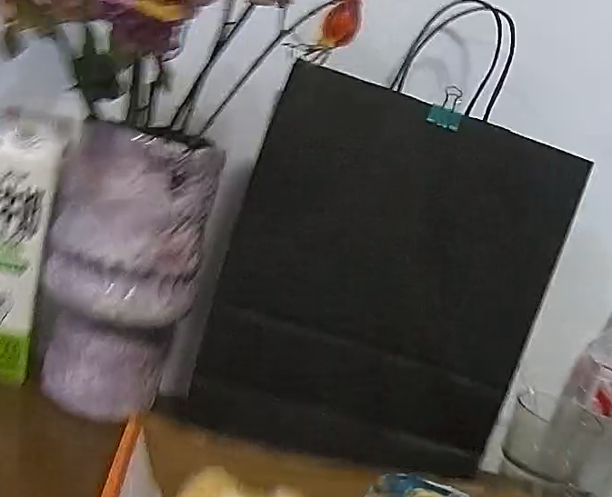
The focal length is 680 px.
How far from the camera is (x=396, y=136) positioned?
52.7 centimetres

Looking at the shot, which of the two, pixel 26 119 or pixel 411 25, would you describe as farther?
pixel 411 25

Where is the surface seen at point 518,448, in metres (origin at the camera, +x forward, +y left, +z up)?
(0.572, -0.190, -0.179)

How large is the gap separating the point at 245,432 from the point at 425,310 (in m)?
0.181

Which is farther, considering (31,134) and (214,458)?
(31,134)

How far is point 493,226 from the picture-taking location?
0.524m

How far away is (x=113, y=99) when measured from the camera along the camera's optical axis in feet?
1.700

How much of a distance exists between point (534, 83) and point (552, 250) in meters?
0.183

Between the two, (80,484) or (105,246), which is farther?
(105,246)

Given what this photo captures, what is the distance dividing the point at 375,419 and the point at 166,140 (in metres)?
0.282

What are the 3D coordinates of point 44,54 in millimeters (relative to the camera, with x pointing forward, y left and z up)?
(618, 261, 195)

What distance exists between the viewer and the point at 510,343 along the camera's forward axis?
0.532m

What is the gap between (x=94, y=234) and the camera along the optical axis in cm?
51.7

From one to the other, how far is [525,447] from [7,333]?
1.566 ft

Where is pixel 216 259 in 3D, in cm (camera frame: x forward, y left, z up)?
(61.1, 8.0, -0.8)

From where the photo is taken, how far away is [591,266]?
24.98 inches

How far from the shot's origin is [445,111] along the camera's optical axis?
52.6cm

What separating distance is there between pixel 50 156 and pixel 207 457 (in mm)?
283

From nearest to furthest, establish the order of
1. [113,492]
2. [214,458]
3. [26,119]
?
1. [113,492]
2. [214,458]
3. [26,119]

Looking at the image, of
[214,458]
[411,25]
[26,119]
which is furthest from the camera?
[411,25]

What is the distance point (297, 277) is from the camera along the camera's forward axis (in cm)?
53.9

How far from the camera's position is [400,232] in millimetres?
533
